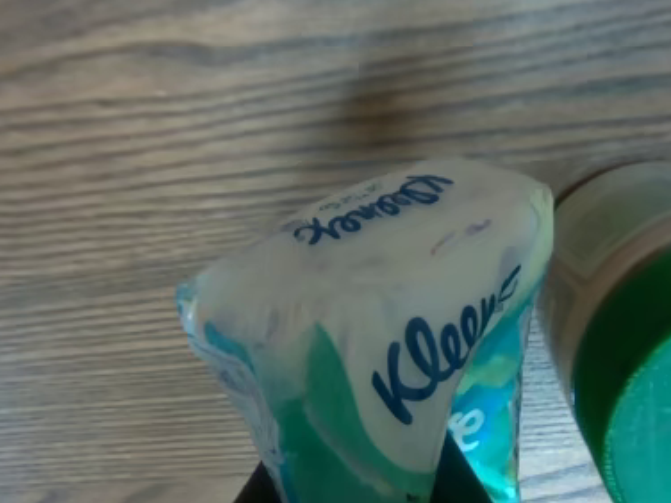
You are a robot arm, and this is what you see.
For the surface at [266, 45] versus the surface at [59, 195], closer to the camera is the surface at [266, 45].
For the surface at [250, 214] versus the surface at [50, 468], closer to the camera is the surface at [250, 214].
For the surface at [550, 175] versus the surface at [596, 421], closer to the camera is the surface at [596, 421].
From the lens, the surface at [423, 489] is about 6.5 cm away.
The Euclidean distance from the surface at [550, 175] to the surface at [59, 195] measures 15.4 cm.
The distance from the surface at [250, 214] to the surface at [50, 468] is 14.1 cm.
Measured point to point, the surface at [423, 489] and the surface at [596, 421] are 5.2 cm apart.
